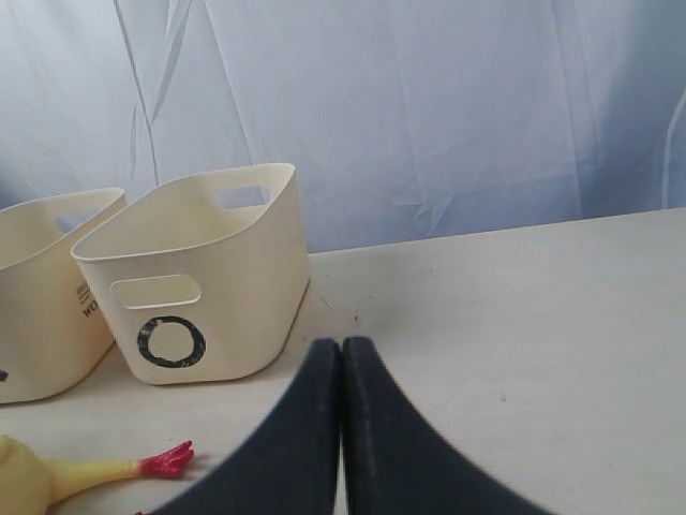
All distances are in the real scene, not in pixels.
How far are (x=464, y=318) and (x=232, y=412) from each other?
239 millimetres

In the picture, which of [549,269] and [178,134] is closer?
[549,269]

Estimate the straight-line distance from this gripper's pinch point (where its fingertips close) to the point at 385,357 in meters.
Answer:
0.384

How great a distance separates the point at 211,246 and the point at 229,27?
1.476 feet

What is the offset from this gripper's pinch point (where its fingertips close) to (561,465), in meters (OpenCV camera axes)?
(0.146, 0.120, 0.233)

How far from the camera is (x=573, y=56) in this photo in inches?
27.87

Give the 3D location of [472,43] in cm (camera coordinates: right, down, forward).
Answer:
(17.7, -25.9, 71.8)

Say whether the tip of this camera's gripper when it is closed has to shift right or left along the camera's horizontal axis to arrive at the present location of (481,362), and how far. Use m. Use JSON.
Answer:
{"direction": "right", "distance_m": 0.123}

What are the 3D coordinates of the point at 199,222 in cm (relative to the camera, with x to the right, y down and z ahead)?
(-18.0, -1.6, 67.4)

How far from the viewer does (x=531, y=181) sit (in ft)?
2.588

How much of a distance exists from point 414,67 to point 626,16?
27.2cm

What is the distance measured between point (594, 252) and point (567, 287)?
0.274 feet

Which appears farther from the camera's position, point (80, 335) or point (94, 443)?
point (80, 335)

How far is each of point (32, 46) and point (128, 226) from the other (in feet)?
1.462

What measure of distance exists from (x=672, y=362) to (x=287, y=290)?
0.347 meters

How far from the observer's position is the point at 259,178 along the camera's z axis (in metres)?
0.644

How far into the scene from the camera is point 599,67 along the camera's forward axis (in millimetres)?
709

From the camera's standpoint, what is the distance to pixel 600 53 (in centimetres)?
70.1

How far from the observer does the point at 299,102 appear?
31.05 inches

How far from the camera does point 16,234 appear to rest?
69.4 centimetres

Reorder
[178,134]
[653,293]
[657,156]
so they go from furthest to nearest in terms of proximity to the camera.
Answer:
[178,134], [657,156], [653,293]

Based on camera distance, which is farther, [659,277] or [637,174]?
[637,174]

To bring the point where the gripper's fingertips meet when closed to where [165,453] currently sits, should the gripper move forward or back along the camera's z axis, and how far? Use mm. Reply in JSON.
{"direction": "forward", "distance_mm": 291}

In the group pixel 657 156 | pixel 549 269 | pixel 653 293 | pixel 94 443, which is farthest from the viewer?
pixel 657 156

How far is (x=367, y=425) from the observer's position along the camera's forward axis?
0.081 meters

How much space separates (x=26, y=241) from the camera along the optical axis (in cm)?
70.2

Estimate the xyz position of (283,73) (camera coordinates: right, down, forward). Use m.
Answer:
(-0.084, -0.236, 0.773)
